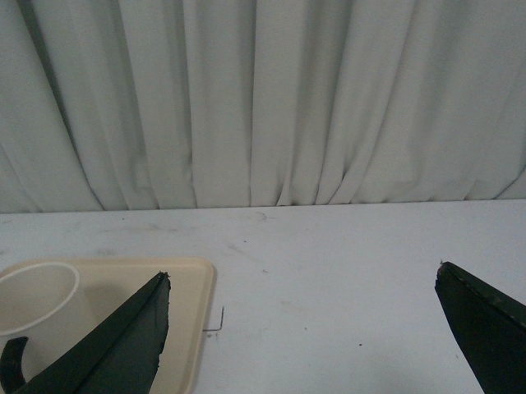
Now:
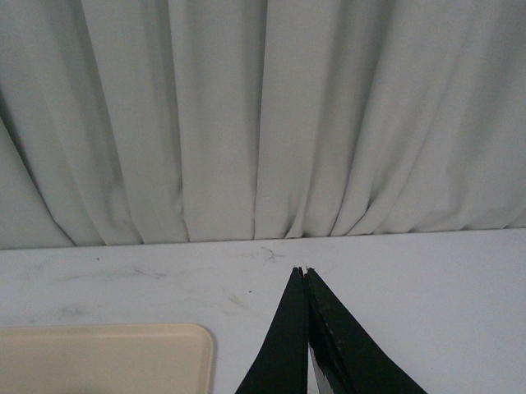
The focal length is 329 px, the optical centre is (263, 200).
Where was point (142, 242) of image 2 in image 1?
[158, 207]
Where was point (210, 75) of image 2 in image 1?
[214, 67]
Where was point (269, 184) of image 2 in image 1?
[260, 155]
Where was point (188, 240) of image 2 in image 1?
[196, 206]
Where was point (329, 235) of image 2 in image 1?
[313, 203]
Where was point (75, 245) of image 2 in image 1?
[104, 209]
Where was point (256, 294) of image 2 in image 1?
[250, 243]
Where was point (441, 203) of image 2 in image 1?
[405, 175]
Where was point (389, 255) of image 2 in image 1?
[362, 218]
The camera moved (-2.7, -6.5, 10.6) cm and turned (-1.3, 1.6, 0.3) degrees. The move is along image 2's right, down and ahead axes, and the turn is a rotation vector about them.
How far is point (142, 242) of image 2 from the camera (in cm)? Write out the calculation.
Same point in image 1: (158, 207)
Lens distortion: small
Corrected for the turn = (158, 207) rotated by (1.3, -1.6, -0.3) degrees = (148, 200)
Parallax in y = 200 − 242 = -42 px
Pixels from centre = 200 − 200 = 0 px
Depth = (focal length × move down − pixels from centre × move ahead) / parallax = (329 × (-6.5) − 0 × 10.6) / (-42) = (-2138.5 − 0) / (-42) = -2138.5 / (-42) = 50.9 cm
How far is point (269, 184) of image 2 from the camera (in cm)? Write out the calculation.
Same point in image 1: (260, 155)
Lens distortion: small
Corrected for the turn = (260, 155) rotated by (1.3, -1.6, -0.3) degrees = (251, 147)
Parallax in y = 147 − 184 = -37 px
Pixels from centre = 147 − 200 = -53 px
Depth = (focal length × move down − pixels from centre × move ahead) / parallax = (329 × (-6.5) − (-53) × 10.6) / (-37) = (-2138.5 − (-561.8)) / (-37) = -1576.7 / (-37) = 42.6 cm
